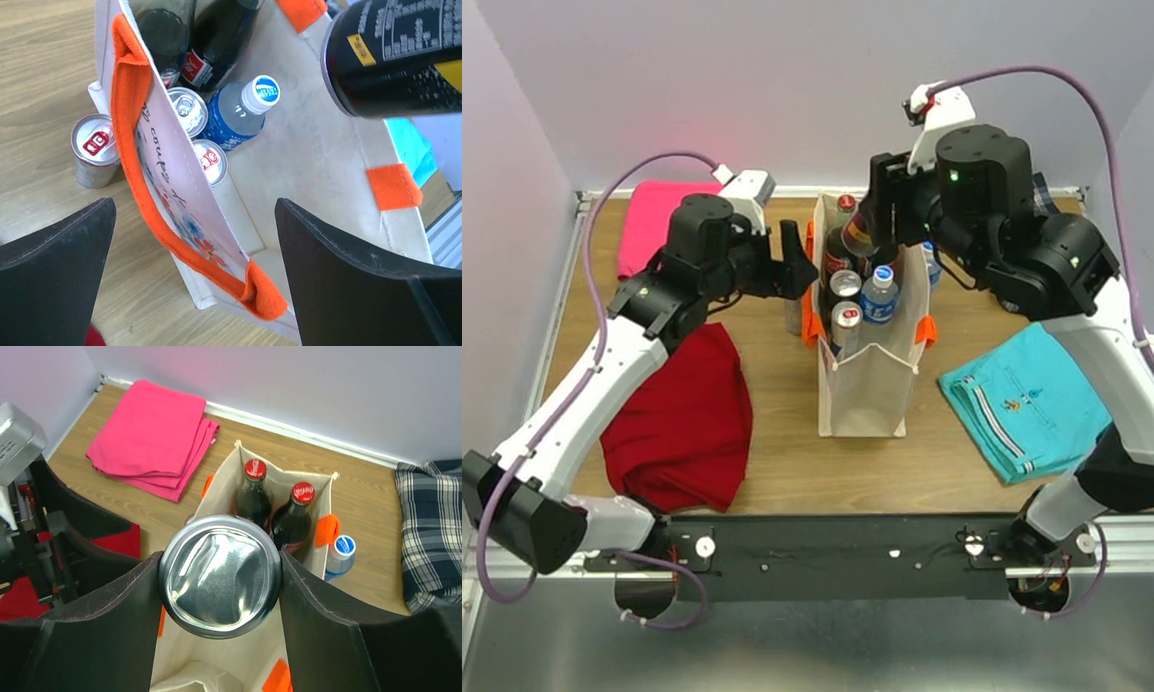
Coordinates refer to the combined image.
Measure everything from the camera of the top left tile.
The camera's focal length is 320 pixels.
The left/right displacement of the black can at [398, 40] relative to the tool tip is 7.5 cm right.
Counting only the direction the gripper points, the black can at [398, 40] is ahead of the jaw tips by 2.5 cm.
